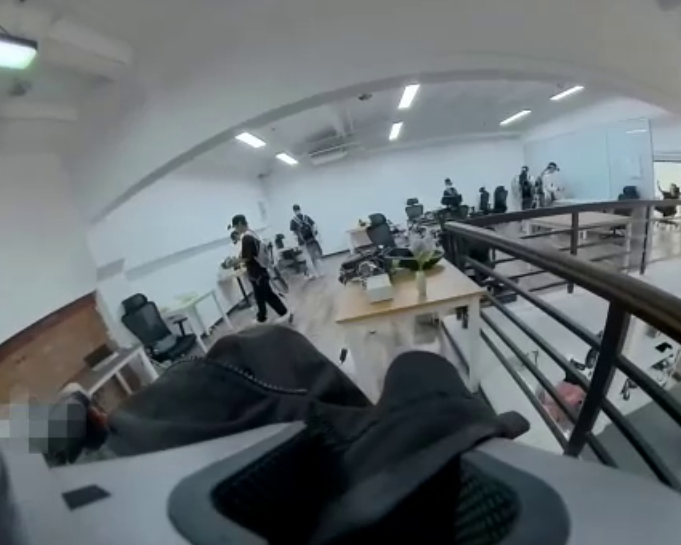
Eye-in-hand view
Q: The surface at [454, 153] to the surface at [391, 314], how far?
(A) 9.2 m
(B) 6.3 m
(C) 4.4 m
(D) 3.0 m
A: (B) 6.3 m
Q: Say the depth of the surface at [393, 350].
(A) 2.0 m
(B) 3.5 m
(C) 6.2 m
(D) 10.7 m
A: (A) 2.0 m
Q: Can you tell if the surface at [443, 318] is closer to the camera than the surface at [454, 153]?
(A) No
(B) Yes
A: (B) Yes
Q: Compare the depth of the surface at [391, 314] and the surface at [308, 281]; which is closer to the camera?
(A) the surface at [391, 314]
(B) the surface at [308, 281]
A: (A) the surface at [391, 314]
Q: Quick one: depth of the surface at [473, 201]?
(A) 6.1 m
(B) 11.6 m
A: (A) 6.1 m
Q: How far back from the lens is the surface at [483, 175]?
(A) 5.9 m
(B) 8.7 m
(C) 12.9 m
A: (A) 5.9 m
